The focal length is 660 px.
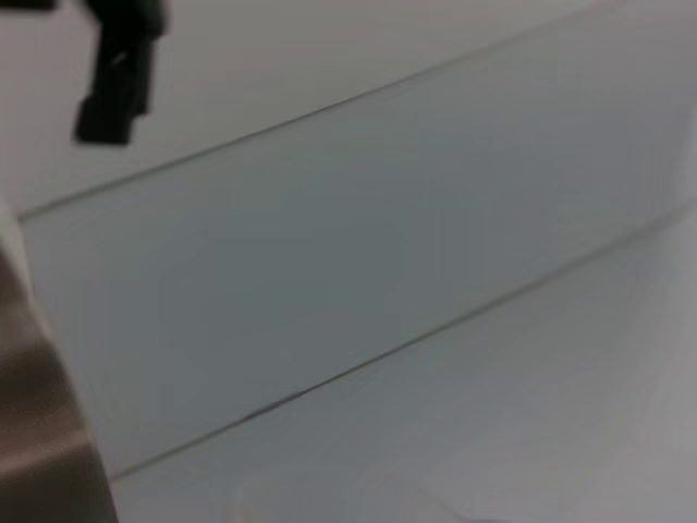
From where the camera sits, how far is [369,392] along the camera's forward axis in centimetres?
58.3

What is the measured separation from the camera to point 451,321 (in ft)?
2.092

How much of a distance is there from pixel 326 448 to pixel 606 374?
25.2cm

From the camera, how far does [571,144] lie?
25.26 inches

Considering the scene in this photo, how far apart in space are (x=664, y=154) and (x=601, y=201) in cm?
8.0

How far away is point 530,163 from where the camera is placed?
639 millimetres

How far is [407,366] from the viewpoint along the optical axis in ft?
1.962

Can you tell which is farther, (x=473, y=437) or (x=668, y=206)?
(x=668, y=206)

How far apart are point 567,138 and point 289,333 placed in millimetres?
327

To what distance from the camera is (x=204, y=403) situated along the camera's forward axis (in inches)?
23.66

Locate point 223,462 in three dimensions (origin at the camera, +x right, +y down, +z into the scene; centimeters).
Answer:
(-11.0, 16.7, 55.4)

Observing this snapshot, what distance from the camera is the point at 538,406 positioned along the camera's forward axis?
56.4cm

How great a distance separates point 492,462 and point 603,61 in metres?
0.378

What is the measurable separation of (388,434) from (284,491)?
96 mm

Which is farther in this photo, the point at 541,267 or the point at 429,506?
the point at 541,267

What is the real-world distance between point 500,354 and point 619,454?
0.127 meters

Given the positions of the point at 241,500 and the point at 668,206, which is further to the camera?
the point at 668,206

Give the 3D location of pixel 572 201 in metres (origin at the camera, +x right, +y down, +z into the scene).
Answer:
(0.215, -0.062, 0.660)

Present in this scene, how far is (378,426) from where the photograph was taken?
56.0 centimetres

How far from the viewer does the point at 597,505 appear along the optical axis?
504mm

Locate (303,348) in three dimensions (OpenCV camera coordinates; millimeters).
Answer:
(-50, 82, 631)
